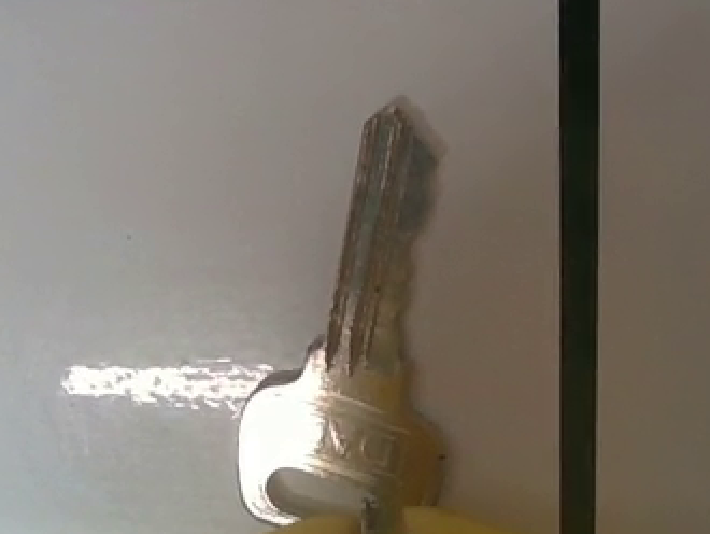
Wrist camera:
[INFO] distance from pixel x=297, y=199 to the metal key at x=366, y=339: 18 millimeters
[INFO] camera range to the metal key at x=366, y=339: 98 millimeters
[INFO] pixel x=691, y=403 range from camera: 92 millimeters
